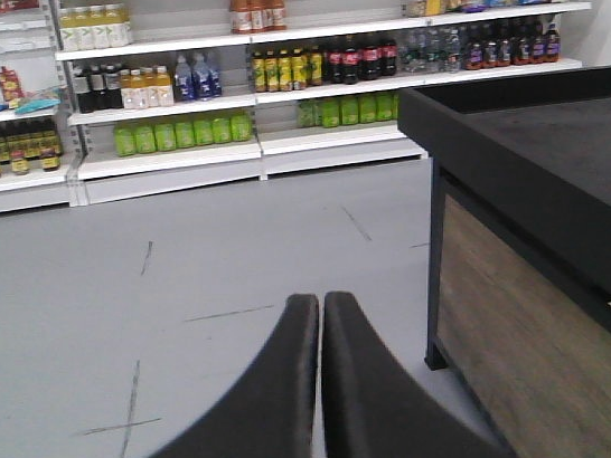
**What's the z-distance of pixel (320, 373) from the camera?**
11.3 centimetres

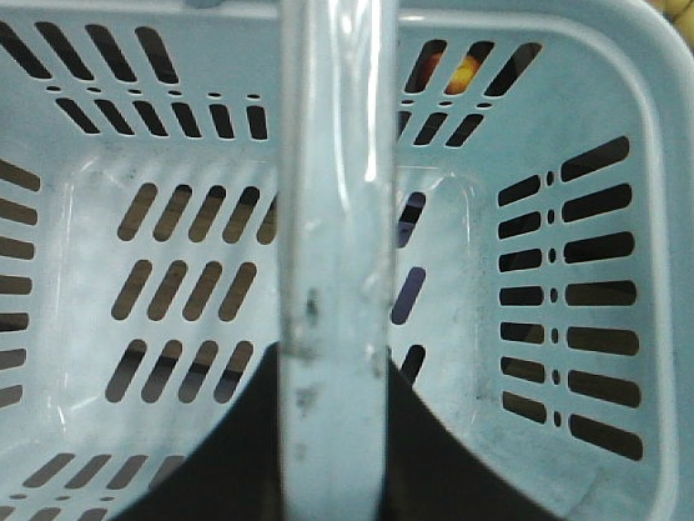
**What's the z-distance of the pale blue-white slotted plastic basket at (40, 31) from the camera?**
21.1 centimetres

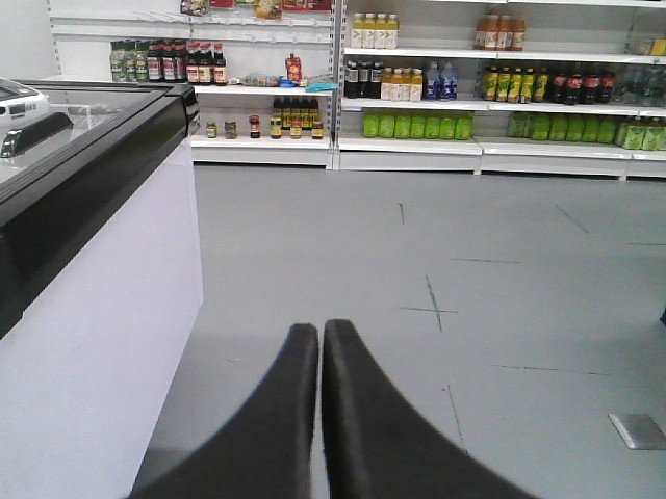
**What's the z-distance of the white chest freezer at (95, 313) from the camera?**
62.2 centimetres

